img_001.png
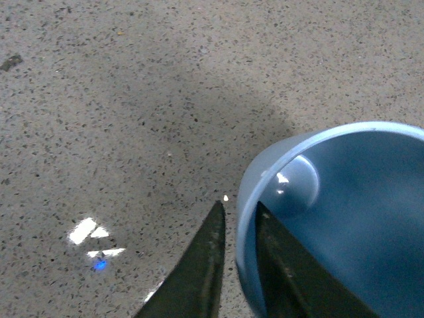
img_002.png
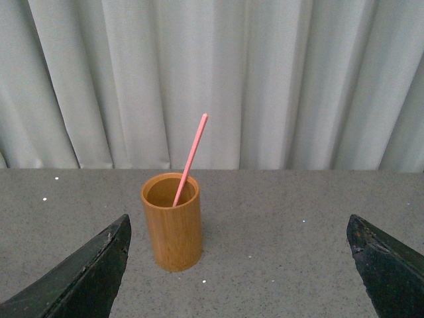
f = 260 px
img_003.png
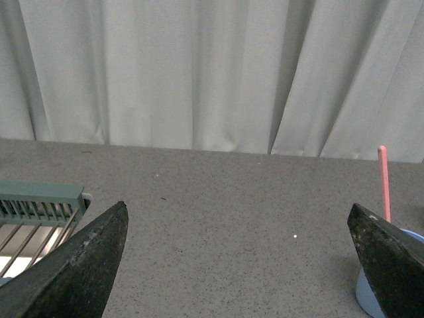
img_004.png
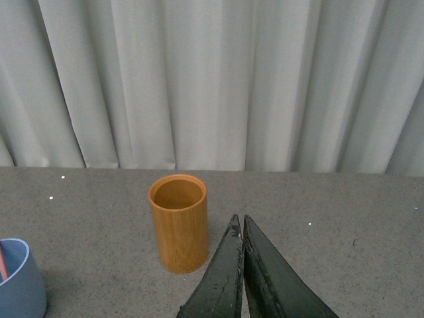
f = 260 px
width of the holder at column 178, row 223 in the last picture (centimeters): 7.8
